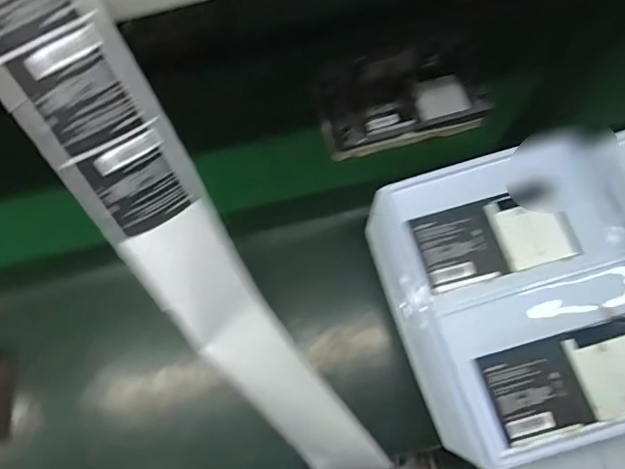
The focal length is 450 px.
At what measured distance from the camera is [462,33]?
0.78 meters

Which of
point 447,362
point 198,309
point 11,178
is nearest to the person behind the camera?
point 198,309

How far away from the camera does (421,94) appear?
743 mm

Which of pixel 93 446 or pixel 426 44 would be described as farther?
pixel 426 44

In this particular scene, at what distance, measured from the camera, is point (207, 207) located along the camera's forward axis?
1.337 ft

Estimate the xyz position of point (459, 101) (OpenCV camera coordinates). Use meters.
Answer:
(0.231, -0.210, 0.733)

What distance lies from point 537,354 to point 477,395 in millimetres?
75

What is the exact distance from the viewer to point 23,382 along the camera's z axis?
65.2 centimetres

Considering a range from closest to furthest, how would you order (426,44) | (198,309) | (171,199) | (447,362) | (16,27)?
(16,27), (171,199), (198,309), (447,362), (426,44)

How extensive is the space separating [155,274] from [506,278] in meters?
0.38

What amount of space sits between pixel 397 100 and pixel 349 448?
526 millimetres

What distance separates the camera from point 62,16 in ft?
0.98

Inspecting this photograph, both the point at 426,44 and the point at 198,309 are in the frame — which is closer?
the point at 198,309

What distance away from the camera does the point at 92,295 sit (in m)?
0.66

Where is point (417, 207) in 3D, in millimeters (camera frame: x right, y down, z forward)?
(123, -32, 544)

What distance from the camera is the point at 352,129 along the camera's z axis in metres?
0.74

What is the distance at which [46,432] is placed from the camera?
639mm

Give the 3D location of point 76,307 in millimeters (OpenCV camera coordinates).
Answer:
(-356, 110, 660)

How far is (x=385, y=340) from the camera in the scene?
65.8cm

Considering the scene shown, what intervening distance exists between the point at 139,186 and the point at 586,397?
0.48 metres

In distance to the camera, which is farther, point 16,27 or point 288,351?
point 288,351

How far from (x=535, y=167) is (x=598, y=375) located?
237 mm

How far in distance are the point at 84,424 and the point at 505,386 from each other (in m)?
0.56
